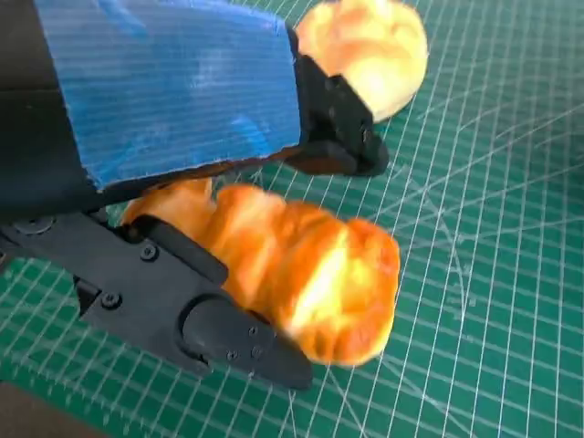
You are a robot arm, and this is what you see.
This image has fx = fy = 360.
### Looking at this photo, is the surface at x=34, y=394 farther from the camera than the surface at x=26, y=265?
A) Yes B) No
B) No

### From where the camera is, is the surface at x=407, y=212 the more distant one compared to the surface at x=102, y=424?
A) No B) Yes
B) Yes

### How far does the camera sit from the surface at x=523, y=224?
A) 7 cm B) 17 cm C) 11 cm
B) 17 cm

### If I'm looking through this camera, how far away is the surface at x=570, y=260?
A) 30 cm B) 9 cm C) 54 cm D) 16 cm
D) 16 cm

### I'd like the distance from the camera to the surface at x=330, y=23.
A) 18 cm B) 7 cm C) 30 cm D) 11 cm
A) 18 cm

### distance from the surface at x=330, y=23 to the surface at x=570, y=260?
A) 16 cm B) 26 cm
A) 16 cm

